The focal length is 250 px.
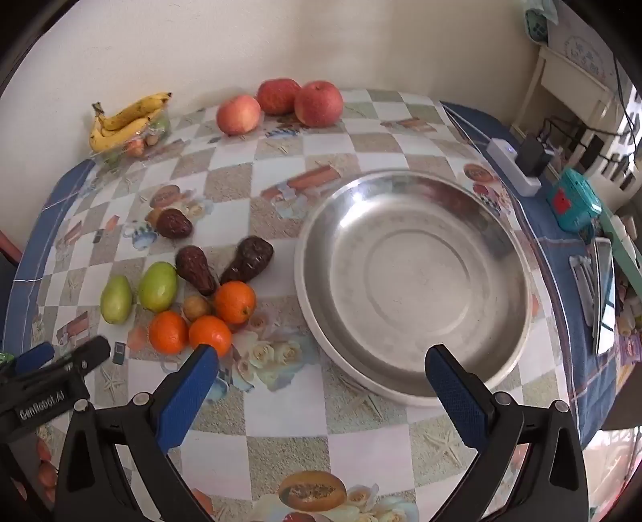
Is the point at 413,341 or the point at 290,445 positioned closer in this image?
the point at 290,445

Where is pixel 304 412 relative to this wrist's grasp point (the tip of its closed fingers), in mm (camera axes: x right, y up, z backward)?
(-13, -69, -40)

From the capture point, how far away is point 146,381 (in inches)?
6.85

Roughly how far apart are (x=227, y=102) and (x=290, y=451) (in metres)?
0.436

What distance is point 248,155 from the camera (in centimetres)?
29.1

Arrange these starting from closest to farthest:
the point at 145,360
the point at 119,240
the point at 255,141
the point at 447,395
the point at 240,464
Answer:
the point at 447,395, the point at 240,464, the point at 145,360, the point at 119,240, the point at 255,141

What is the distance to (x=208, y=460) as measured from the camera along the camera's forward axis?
147mm

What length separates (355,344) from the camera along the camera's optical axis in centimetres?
18.9

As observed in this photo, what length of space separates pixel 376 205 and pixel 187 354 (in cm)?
23.4

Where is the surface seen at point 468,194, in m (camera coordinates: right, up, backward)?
(0.164, 0.089, -0.224)

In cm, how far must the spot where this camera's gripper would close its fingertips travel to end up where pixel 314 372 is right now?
6.7

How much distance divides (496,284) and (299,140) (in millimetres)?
302

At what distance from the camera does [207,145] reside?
1.032ft

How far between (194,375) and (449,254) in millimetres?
241

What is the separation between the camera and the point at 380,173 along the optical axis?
232 mm

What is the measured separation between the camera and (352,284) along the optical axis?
21.6cm

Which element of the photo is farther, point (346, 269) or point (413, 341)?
point (346, 269)

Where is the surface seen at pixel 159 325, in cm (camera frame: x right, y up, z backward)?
(-13.2, -4.0, -16.9)

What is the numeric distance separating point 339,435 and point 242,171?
300 millimetres

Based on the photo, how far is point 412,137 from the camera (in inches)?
12.09

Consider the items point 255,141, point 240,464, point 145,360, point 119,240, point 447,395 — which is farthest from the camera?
point 255,141

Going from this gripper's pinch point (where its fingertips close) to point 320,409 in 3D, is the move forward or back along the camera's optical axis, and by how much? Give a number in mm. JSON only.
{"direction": "forward", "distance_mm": 41}

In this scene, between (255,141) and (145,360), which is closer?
(145,360)

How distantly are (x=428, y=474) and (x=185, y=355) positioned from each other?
0.232 metres

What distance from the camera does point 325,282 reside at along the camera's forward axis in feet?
0.687

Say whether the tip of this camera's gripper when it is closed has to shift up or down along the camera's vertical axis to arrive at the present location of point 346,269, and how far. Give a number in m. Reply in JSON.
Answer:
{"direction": "up", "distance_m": 0.042}

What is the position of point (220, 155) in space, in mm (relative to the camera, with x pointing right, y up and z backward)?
(-140, 169, -297)
